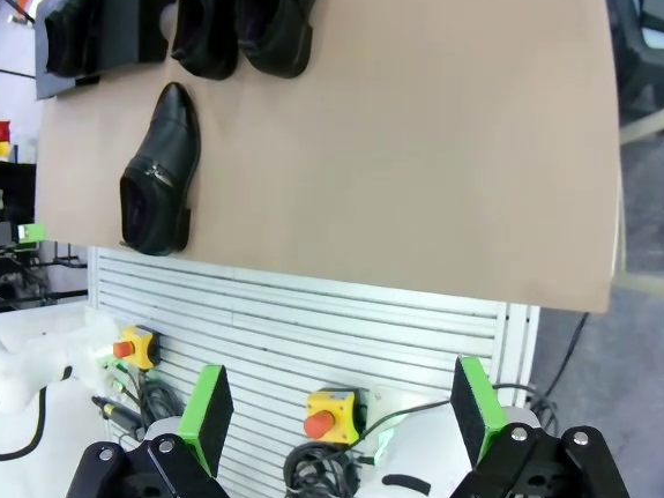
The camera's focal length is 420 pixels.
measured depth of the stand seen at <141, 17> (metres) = 0.577
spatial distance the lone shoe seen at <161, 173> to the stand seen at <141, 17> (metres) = 0.286
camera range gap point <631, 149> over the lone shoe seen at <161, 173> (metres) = 0.493
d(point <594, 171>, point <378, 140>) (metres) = 0.254
